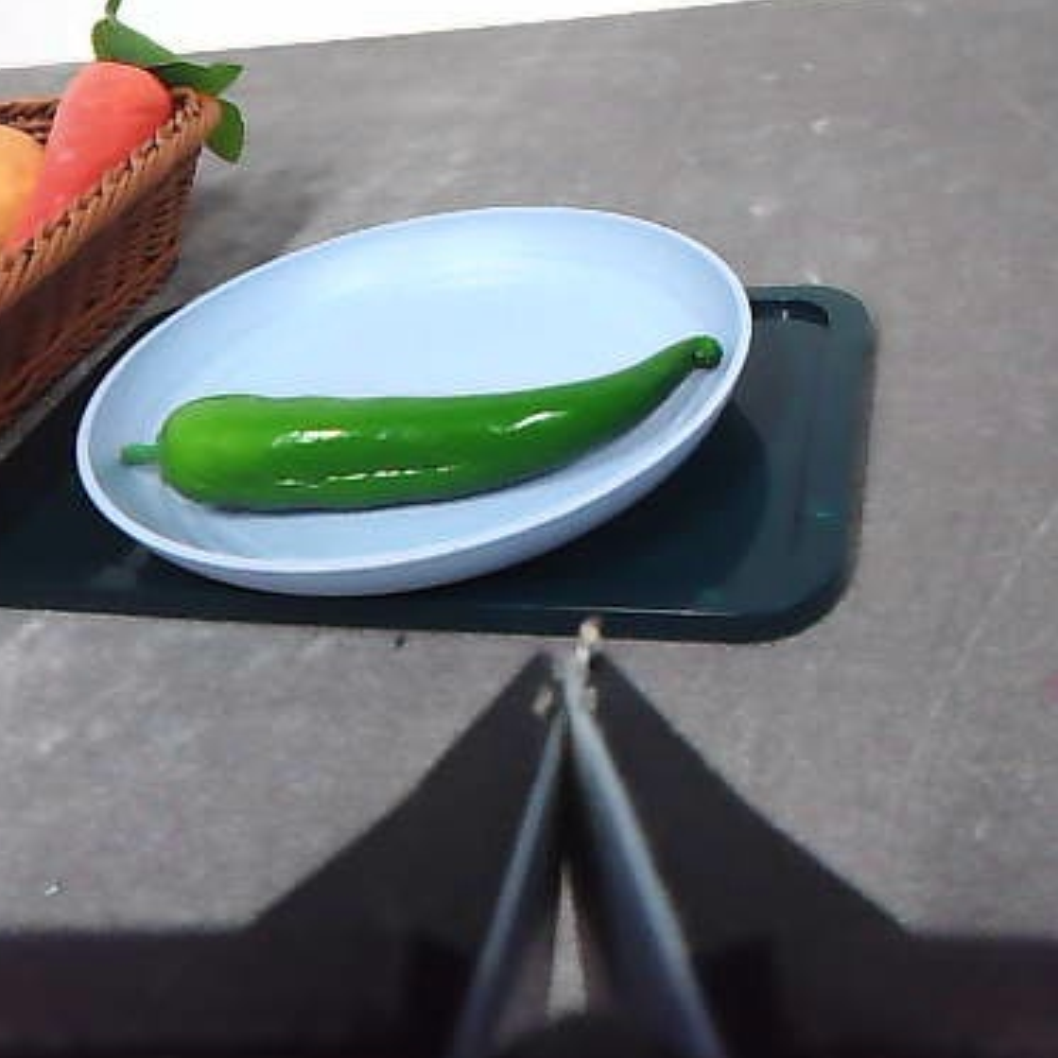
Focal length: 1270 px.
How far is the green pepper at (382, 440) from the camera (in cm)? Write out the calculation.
Actual size ≈ 13.7 cm
Opposite edges: (161, 468), (656, 407)
Size in the image = sqrt((656 - 161)^2 + (468 - 407)^2) = 499 px
Distance from the camera = focal length * actual size / size in the image = 1270 * 13.7 / 499 = 34.9 cm
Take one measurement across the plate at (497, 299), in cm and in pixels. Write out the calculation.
Actual size ≈ 18.8 cm
Opposite edges: (82, 487), (751, 320)
Size in the image = sqrt((751 - 82)^2 + (487 - 320)^2) = 690 px
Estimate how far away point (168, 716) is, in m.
0.313
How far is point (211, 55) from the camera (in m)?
0.783
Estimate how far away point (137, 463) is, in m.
0.368
